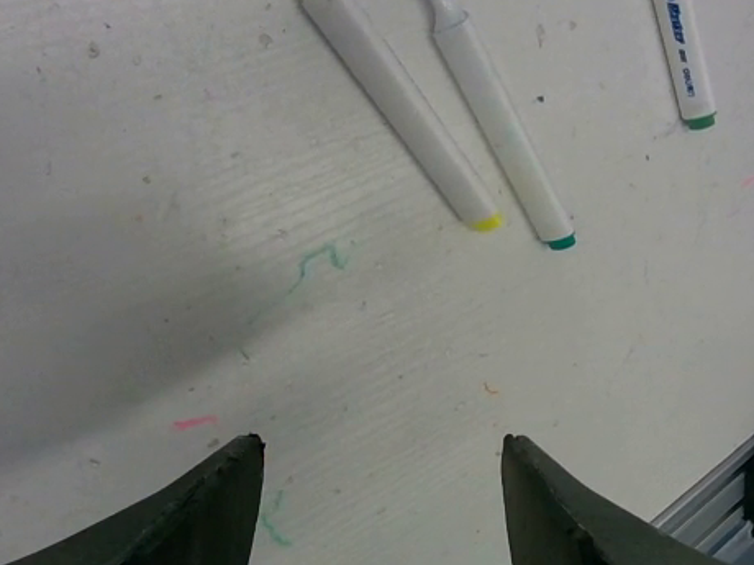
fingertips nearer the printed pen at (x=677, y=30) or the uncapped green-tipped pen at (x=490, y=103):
the uncapped green-tipped pen
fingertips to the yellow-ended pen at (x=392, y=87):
10 cm
